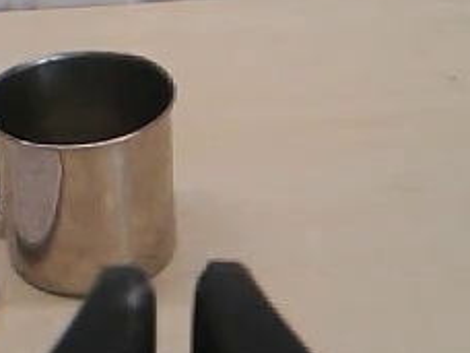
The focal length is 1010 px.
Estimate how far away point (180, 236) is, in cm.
46.9
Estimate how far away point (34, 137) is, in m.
0.46
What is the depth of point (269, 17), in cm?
67.8
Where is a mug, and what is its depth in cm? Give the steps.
Location: (79, 122)
Edges: (55, 56), (55, 292)
Apparent span = 292 − 56 = 236 px
Actual span ≈ 10.4 cm
Distance = focal length × actual span / apparent span = 1010 × 10.4 / 236 = 44.5 cm
